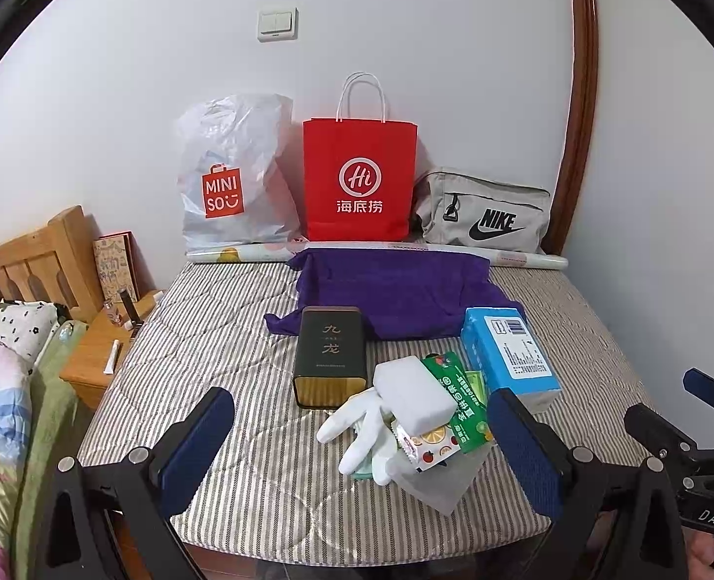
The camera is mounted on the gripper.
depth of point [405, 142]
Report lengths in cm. roughly 55.5 cm
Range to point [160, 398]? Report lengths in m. roughly 0.323 m
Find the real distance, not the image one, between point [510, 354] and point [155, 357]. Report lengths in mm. roughly 502 mm
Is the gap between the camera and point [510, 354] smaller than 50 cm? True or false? true
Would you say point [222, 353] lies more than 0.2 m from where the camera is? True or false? true
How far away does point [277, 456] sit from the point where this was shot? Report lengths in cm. roughly 28.4 cm
